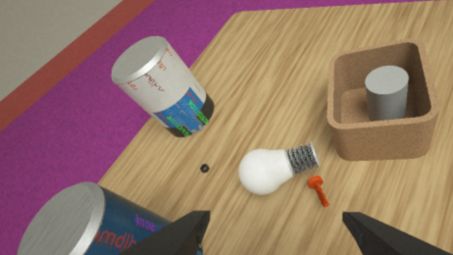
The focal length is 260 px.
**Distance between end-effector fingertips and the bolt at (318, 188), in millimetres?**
113 millimetres.

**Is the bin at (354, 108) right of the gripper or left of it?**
Right.

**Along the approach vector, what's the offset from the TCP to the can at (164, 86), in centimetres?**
17.3 centimetres.

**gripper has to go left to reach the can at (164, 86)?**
Yes.

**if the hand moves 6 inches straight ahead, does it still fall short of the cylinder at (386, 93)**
No.

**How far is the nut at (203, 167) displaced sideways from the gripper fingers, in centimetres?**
7.3 centimetres to the left.

